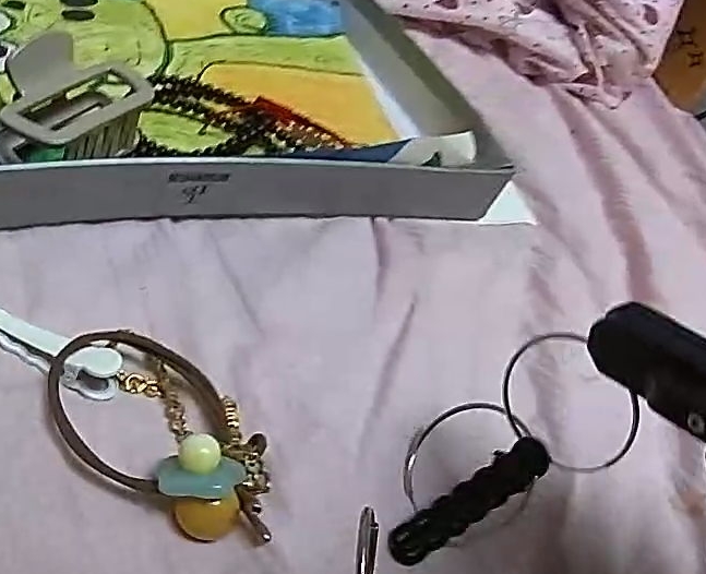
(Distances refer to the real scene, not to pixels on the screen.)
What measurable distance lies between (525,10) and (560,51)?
0.165 ft

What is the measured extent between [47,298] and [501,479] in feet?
0.531

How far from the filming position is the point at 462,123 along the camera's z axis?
36.5 centimetres

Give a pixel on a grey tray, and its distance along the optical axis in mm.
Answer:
(126, 200), 237 mm

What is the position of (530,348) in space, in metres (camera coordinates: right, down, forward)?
(0.077, 0.025, 0.282)

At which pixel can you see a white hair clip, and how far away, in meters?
(22, 334), 0.190 meters

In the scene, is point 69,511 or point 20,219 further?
point 20,219

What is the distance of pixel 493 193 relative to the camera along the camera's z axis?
12.99 inches

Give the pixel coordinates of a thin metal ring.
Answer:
[366, 553]

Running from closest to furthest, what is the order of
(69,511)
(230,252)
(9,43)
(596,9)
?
(69,511) < (230,252) < (9,43) < (596,9)

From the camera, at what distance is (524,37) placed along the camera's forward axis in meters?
0.505

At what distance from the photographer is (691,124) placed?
565 mm

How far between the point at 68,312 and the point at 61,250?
30 millimetres

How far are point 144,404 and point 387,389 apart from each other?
8.6 cm

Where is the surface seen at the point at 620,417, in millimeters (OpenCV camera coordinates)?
(117, 53, 273)

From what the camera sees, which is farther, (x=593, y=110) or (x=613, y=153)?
(x=593, y=110)

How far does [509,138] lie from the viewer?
425mm

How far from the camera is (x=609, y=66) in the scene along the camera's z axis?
1.718 feet

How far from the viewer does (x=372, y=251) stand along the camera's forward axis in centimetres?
28.9

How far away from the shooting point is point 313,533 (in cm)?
18.3
